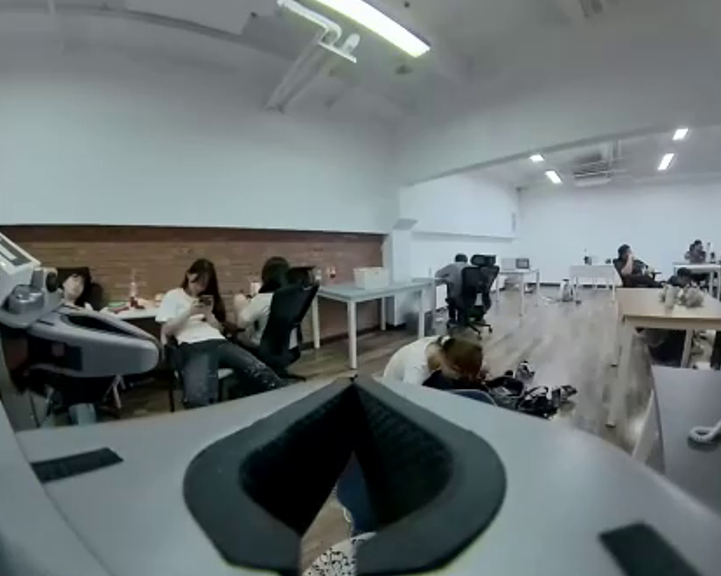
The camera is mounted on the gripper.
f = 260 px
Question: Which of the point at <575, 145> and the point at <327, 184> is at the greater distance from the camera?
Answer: the point at <327, 184>

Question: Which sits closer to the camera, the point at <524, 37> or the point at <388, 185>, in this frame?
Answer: the point at <524, 37>

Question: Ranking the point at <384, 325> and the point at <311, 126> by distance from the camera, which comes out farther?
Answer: the point at <384, 325>

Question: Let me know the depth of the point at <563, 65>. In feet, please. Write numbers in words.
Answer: five feet

